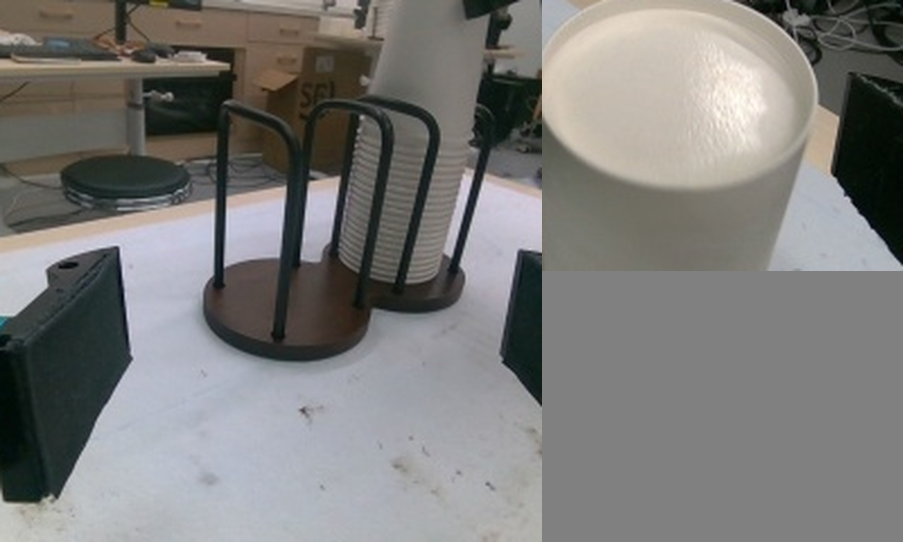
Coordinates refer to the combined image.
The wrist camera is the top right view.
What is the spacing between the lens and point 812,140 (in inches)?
14.10

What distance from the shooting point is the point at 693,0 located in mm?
98

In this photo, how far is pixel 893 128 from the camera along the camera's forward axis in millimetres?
98

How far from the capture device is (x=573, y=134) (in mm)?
75

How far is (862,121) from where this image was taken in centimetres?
10.6

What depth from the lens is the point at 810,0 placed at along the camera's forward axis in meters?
1.549

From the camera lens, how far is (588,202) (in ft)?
0.261

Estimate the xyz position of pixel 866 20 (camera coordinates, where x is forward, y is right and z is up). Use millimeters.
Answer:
(1604, 442, 363)

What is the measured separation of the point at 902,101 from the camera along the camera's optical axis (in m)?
0.098

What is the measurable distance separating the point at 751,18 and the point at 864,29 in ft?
5.149

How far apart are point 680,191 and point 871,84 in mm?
52

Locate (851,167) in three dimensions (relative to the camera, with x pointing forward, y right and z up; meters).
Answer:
(0.110, 0.027, -0.007)

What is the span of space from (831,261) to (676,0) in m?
0.236
